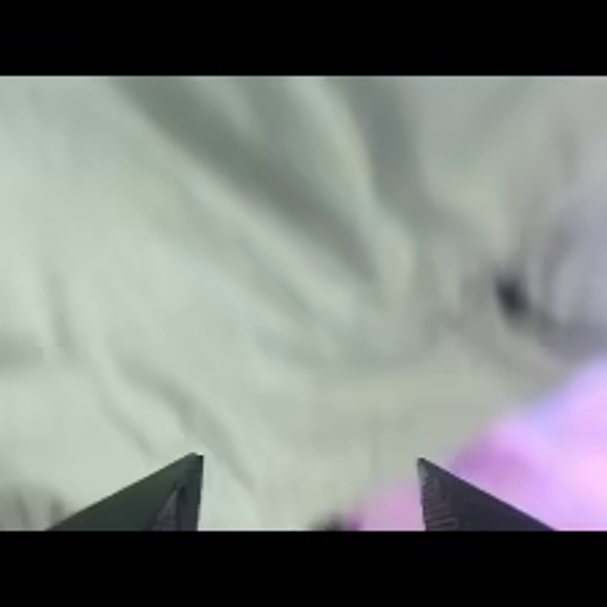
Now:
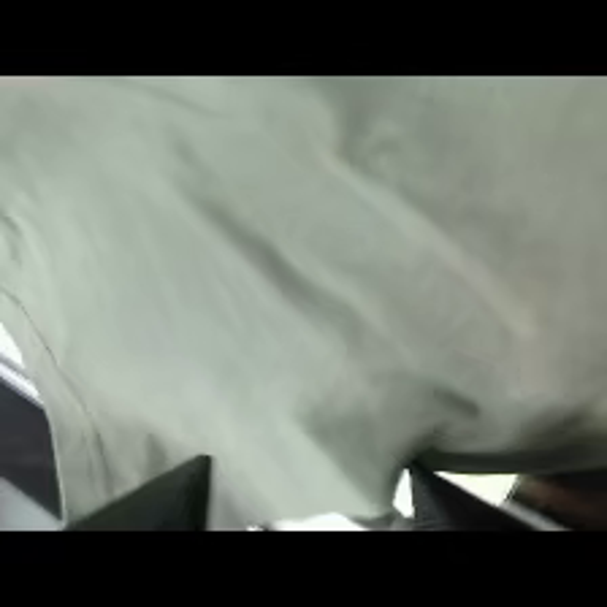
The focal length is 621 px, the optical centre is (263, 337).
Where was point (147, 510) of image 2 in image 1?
on the gripper
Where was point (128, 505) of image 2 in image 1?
on the gripper
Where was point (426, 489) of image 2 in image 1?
on the gripper
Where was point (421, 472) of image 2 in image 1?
on the gripper
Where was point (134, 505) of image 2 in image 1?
on the gripper
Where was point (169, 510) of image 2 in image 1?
on the gripper
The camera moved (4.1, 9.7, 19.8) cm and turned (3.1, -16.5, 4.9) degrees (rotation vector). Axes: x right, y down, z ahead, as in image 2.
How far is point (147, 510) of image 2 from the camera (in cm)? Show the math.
Same point in image 1: it moves with the camera, so can't triangulate
Depth by eye ≈ 12.4 cm
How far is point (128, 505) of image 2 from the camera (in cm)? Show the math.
Same point in image 1: it moves with the camera, so can't triangulate
Depth by eye ≈ 12.6 cm
